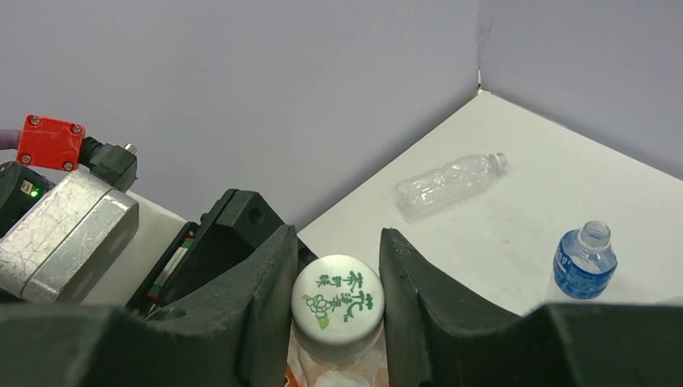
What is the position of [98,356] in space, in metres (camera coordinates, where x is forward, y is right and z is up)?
(0.036, -0.021, -0.014)

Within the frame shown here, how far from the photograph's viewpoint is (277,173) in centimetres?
71.6

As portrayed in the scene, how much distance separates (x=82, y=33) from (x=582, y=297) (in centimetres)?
64.7

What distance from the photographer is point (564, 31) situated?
2.287 ft

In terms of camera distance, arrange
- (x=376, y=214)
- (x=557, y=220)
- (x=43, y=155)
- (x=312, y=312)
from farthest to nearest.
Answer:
(x=376, y=214) > (x=557, y=220) > (x=43, y=155) > (x=312, y=312)

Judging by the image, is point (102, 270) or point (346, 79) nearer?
point (102, 270)

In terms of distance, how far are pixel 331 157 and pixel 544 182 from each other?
387 mm

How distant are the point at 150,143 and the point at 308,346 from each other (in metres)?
0.506

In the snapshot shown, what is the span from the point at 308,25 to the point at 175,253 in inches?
19.60

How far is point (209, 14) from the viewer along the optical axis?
0.513 m

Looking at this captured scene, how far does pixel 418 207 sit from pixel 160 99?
1.554ft

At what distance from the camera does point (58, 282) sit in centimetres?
12.9

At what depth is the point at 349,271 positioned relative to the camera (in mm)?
129

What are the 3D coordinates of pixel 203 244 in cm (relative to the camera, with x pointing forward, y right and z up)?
(18.6, -6.1, -2.2)

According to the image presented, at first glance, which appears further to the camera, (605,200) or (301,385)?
(605,200)

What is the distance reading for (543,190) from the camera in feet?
2.425

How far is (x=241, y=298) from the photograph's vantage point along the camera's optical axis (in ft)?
0.276

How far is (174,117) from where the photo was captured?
555mm

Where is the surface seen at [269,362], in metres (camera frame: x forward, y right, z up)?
(0.099, -0.017, -0.039)

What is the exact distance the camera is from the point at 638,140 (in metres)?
0.714

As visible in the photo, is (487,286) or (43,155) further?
(487,286)

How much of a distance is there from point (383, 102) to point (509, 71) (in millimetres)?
289

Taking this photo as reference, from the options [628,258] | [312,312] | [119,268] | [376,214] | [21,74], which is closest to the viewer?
[312,312]
